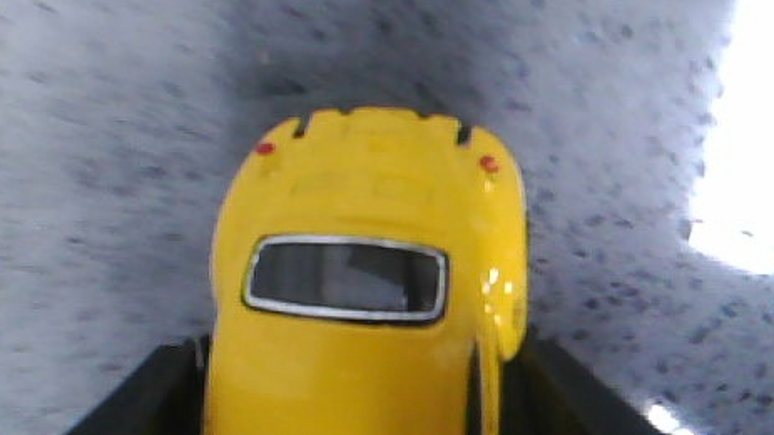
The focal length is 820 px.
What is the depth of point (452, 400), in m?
0.10
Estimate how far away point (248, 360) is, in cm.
10.5
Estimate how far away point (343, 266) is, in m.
0.10
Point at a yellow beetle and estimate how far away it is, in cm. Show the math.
Pixel: (371, 241)
Opposite edges: (209, 373), (500, 386)
Size in the image = √((500 - 209)² + (386 - 373)²) = 291 px
Real size ≈ 3.8 cm
Depth = focal length × real size / size in the image = 820 × 3.8 / 291 = 10.7 cm
